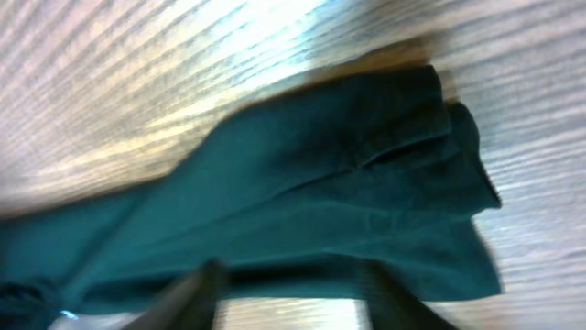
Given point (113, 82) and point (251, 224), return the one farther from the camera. Point (251, 224)
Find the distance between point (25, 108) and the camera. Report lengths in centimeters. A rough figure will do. 20 centimeters
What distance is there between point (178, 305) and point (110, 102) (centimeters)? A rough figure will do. 16 centimeters
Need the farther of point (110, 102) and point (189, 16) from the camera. Point (110, 102)
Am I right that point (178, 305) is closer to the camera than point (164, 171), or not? Yes
